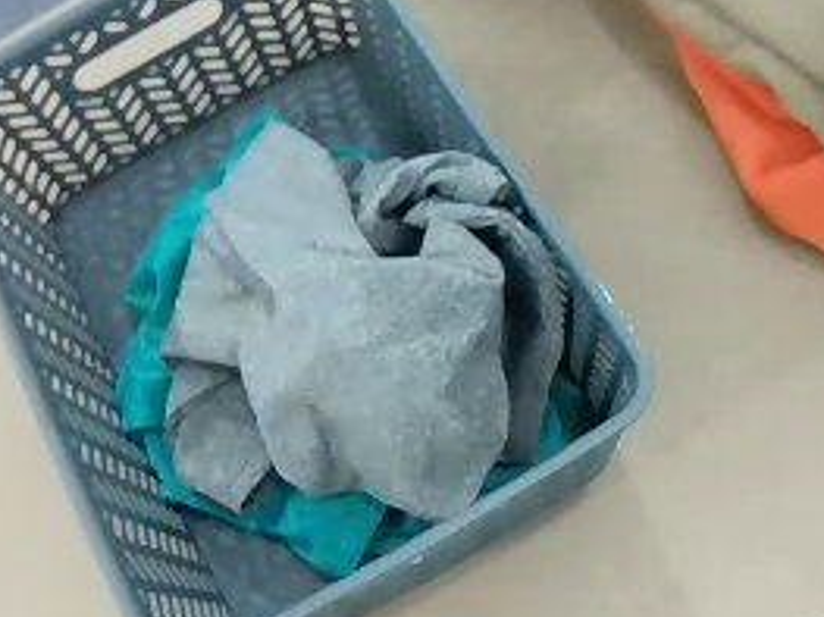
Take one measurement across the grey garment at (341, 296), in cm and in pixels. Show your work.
Actual size: about 13.5 cm
Edges: (331, 491), (347, 182)
Size in pixels = sqrt((347 - 331)^2 + (491 - 182)^2) = 309 px
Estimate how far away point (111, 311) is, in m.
0.59
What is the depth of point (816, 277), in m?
0.56
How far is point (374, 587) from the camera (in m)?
0.44
